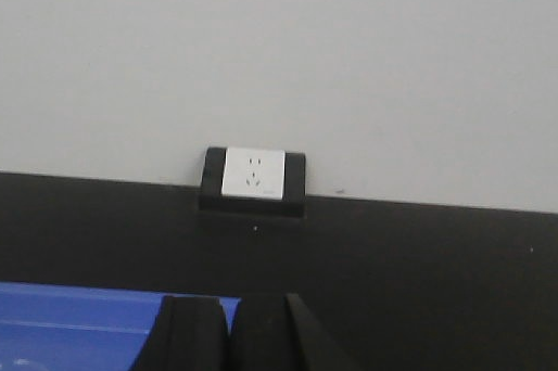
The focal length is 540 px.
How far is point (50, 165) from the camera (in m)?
0.85
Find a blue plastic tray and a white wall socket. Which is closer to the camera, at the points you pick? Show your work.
Blue plastic tray: pixel (85, 334), depth ≈ 49.4 cm
White wall socket: pixel (254, 171), depth ≈ 77.3 cm
Depths: 49.4 < 77.3
Closer: blue plastic tray
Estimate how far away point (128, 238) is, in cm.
66.8
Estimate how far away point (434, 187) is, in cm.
80.8
